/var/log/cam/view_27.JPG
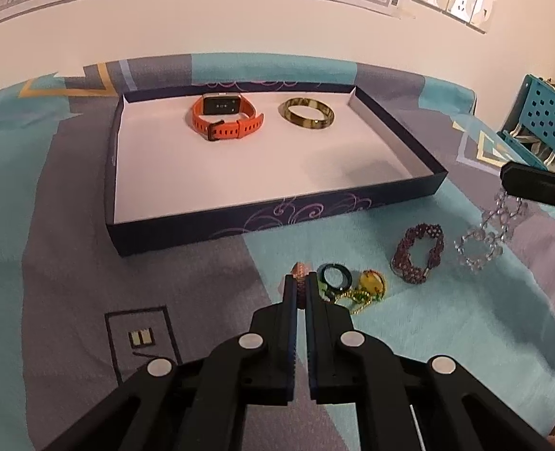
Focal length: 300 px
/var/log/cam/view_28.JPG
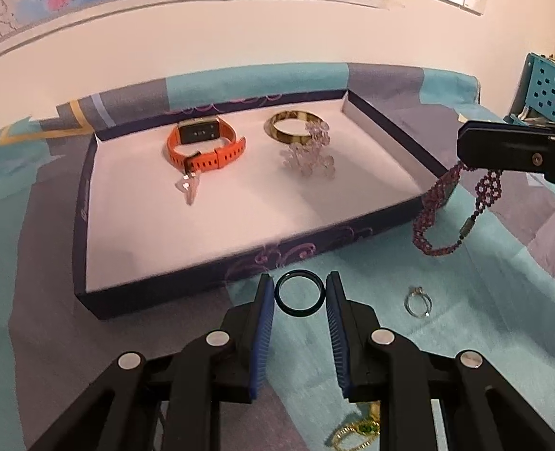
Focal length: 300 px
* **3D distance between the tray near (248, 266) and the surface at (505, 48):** 79 centimeters.
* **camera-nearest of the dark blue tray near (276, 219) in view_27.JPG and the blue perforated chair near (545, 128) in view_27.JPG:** The dark blue tray.
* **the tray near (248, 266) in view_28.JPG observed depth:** 17 centimeters.
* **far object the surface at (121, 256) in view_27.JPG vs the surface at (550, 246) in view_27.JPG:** The surface at (550, 246) in view_27.JPG.
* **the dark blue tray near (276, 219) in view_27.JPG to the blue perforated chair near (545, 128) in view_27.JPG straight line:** 92 centimeters.
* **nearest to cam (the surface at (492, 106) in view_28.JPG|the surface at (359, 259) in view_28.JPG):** The surface at (359, 259) in view_28.JPG.
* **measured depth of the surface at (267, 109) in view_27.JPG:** 33 centimeters.
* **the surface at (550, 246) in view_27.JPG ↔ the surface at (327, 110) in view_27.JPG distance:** 34 centimeters.
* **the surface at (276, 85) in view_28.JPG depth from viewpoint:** 35 centimeters.
